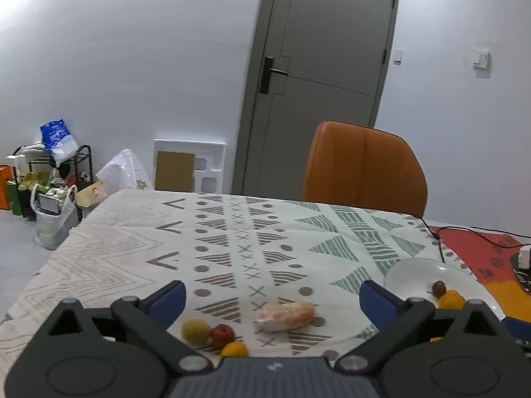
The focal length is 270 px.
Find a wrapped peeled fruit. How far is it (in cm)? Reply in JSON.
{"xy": [286, 315], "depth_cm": 26.5}
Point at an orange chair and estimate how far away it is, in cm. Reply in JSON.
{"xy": [365, 167], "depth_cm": 84.3}
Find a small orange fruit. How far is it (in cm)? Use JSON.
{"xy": [234, 349], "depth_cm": 21.9}
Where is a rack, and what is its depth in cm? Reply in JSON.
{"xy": [52, 178], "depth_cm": 130.8}
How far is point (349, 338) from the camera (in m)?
0.268
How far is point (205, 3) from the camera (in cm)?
119.1
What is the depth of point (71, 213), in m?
1.265
